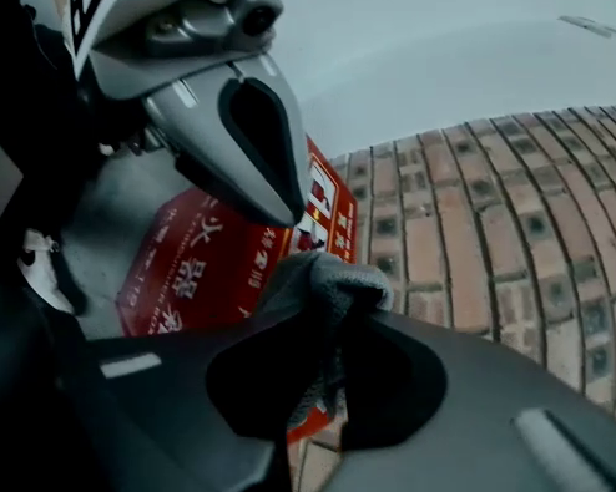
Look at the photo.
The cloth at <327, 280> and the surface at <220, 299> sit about ten centimetres from each other.
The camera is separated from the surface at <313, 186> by twenty-three centimetres.
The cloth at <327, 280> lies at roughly eleven centimetres from the camera.
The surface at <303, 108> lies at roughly thirty-eight centimetres from the camera.
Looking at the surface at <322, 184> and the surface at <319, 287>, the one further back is the surface at <322, 184>.
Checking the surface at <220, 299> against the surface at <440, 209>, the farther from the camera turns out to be the surface at <440, 209>.
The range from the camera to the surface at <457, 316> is twenty centimetres.
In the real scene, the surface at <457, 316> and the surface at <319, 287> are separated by twenty-one centimetres, point to point.
